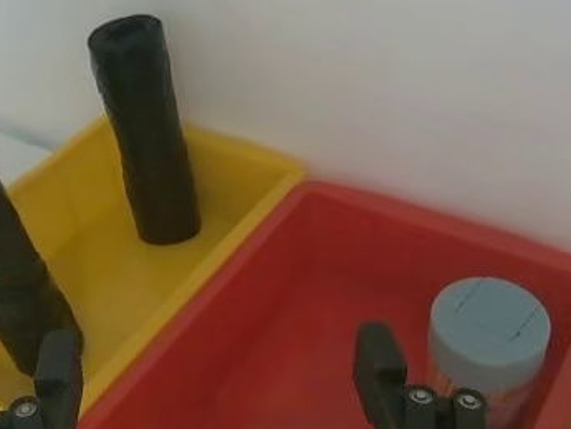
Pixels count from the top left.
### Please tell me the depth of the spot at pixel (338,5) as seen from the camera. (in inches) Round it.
14 in

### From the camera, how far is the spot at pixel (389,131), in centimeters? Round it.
39 cm

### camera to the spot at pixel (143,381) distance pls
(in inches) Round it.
12 in

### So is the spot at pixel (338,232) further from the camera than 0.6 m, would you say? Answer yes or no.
No

